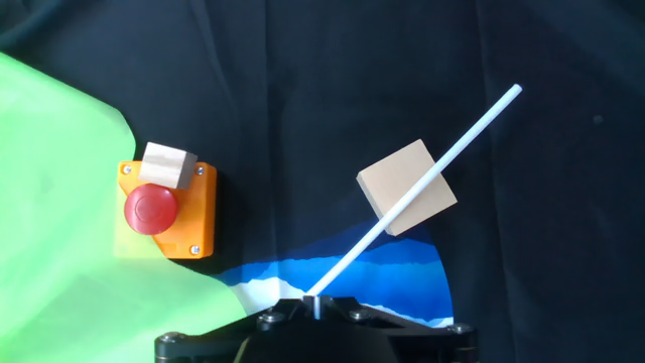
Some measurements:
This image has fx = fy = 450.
Query: Can I get the width of the red button, in centimeters? Leave out the unit.
Result: 3.9
Query: Let me know the depth of the wooden block @ (168, 162). I need it in centimeters. Leave out the unit.
Result: 34.1
Query: How distant is the red button @ (151, 203) from the wooden block @ (168, 162), in centimeters? Leave out the unit.
Result: 3.4
Query: What's the range from the camera to the red button, in centimeters? Leave out the unit.
Result: 34.5
